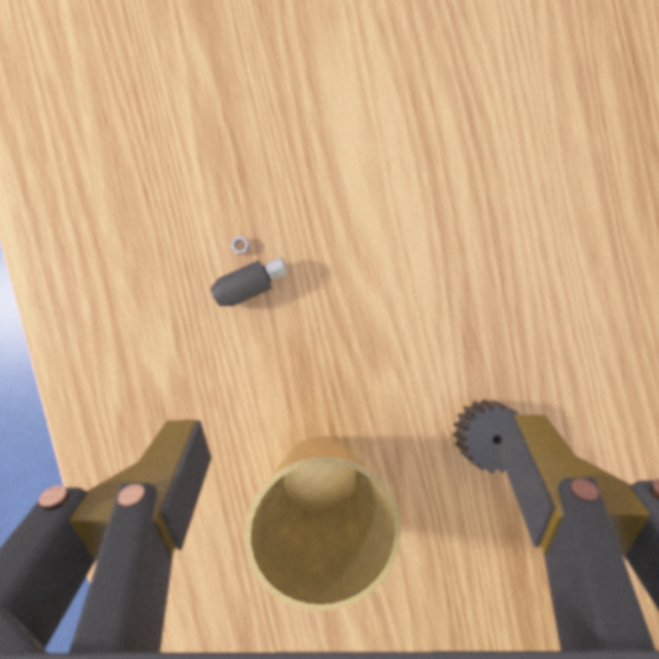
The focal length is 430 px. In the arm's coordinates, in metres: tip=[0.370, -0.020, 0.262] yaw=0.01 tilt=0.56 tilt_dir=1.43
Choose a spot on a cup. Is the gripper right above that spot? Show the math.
Cup: at (322, 528)
Spot straight below the gripper: (327, 363)
Offset right in the picture ≈ -0.006 m
Offset up in the picture ≈ -0.099 m
Picture right, in the arm's axes = (cos(yaw), sin(yaw)) = (cos(0.01), sin(0.01)) = (1.000, 0.010)
Picture up, in the arm's axes = (-sin(yaw), cos(yaw)) = (-0.010, 1.000)
Move = offset right × picture right + offset up × picture up = -0.006 × (1.000, 0.010) + (-0.099) × (-0.010, 1.000) = (-0.005, -0.099) m
Target = tip + move = (0.370, -0.020) + (-0.005, -0.099) = (0.365, -0.119) m
Distance to move = √((-0.005)² + (-0.099)²) = 0.099 m
Lined up (within 0.02 m)? 0.099 ≥ 0.02, so no
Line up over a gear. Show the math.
Gear: at (482, 433)
Spot straight below the gripper: (327, 363)
Offset right in the picture ≈ 0.094 m
Offset up in the picture ≈ -0.044 m
Picture right, in the arm's axes = (cos(yaw), sin(yaw)) = (cos(0.01), sin(0.01)) = (1.000, 0.010)
Picture up, in the arm's axes = (-sin(yaw), cos(yaw)) = (-0.010, 1.000)
Move = offset right × picture right + offset up × picture up = 0.094 × (1.000, 0.010) + (-0.044) × (-0.010, 1.000) = (0.094, -0.043) m
Target = tip + move = (0.370, -0.020) + (0.094, -0.043) = (0.464, -0.063) m
Distance to move = √(0.094² + (-0.043)²) = 0.103 m
Lined up before the move (within 0.02 m)? 0.103 ≥ 0.02, so no
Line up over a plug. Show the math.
Plug: at (248, 282)
Spot straight below the gripper: (327, 363)
Offset right in the picture ≈ -0.045 m
Offset up in the picture ≈ 0.050 m
Picture right, in the arm's axes = (cos(yaw), sin(yaw)) = (cos(0.01), sin(0.01)) = (1.000, 0.010)
Picture up, in the arm's axes = (-sin(yaw), cos(yaw)) = (-0.010, 1.000)
Move = offset right × picture right + offset up × picture up = -0.045 × (1.000, 0.010) + 0.050 × (-0.010, 1.000) = (-0.045, 0.050) m
Target = tip + move = (0.370, -0.020) + (-0.045, 0.050) = (0.325, 0.030) m
Distance to move = √((-0.045)² + 0.050²) = 0.067 m
Lined up before the move (within 0.02 m)? 0.067 ≥ 0.02, so no
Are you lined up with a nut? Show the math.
Nut: at (236, 241)
Spot straight below the gripper: (327, 363)
Offset right in the picture ≈ -0.055 m
Offset up in the picture ≈ 0.078 m
Picture right, in the arm's axes = (cos(yaw), sin(yaw)) = (cos(0.01), sin(0.01)) = (1.000, 0.010)
Picture up, in the arm's axes = (-sin(yaw), cos(yaw)) = (-0.010, 1.000)
Move = offset right × picture right + offset up × picture up = -0.055 × (1.000, 0.010) + 0.078 × (-0.010, 1.000) = (-0.056, 0.077) m
Target = tip + move = (0.370, -0.020) + (-0.056, 0.077) = (0.314, 0.057) m
Distance to move = √((-0.056)² + 0.077²) = 0.095 m
Lined up (within 0.02 m)? 0.095 ≥ 0.02, so no
